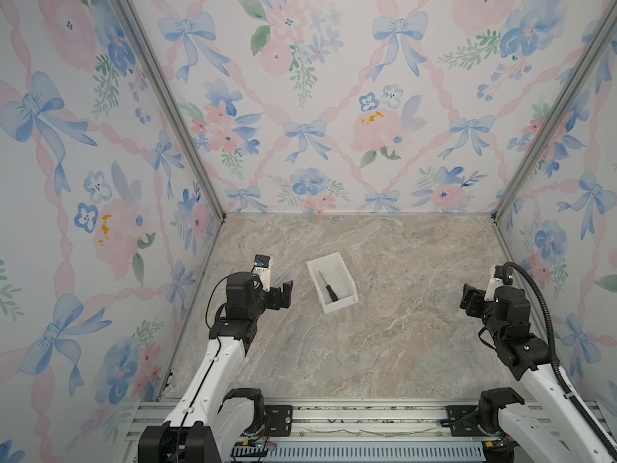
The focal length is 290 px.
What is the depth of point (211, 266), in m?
1.071
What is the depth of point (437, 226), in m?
1.188
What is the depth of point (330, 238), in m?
1.147
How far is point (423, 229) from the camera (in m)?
1.179
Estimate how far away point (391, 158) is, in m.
1.059
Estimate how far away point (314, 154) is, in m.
1.047
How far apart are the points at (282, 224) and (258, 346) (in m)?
0.504
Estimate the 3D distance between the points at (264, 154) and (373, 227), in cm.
50.2
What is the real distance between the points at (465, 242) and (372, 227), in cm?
36.9
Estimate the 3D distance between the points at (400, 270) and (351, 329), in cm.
28.6
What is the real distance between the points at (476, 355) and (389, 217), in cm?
60.8
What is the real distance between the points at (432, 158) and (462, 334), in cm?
61.6
